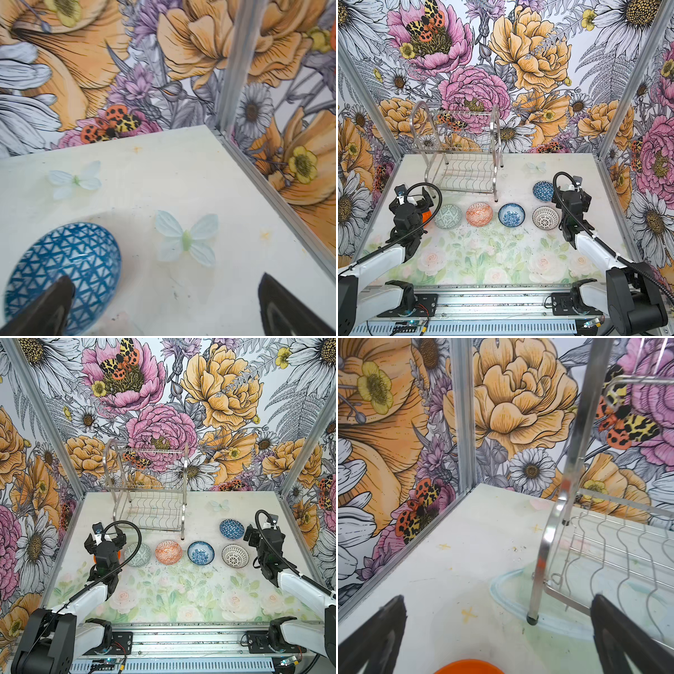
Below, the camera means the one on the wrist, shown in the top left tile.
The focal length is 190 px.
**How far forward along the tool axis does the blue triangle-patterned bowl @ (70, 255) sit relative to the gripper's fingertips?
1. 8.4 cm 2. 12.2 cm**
2

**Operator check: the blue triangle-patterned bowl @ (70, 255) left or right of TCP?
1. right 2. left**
2

